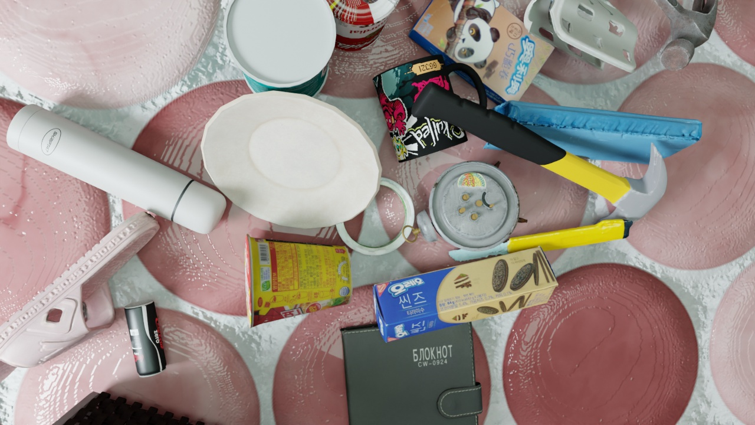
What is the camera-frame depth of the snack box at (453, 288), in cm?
63.2
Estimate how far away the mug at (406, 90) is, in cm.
61.0
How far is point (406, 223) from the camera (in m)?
0.633
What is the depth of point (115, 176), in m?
0.559
